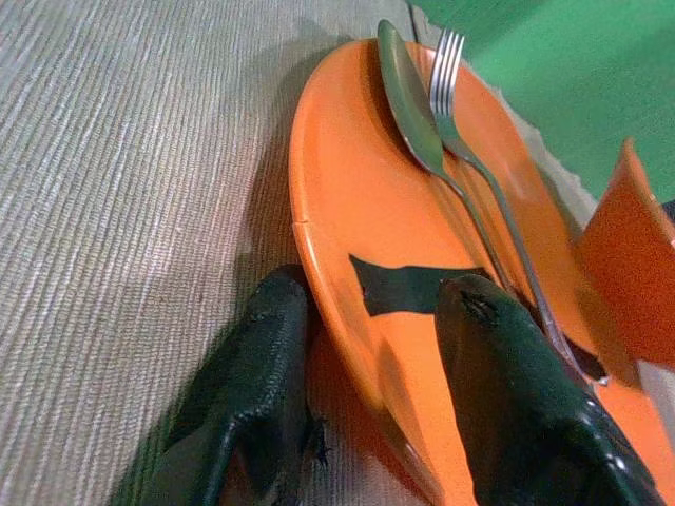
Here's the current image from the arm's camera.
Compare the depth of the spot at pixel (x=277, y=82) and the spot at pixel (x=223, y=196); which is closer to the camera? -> the spot at pixel (x=223, y=196)
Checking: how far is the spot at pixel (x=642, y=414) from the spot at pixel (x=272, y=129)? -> 21.4 centimeters
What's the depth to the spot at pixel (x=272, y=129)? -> 13.0 centimeters
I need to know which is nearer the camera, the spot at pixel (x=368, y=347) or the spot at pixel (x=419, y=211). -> the spot at pixel (x=368, y=347)
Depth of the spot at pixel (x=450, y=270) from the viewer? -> 15.7 centimeters
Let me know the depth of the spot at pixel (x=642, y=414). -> 20.4 centimeters
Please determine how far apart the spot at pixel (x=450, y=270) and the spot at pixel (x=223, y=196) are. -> 8.7 centimeters
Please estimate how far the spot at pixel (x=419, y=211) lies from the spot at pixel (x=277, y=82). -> 6.9 centimeters
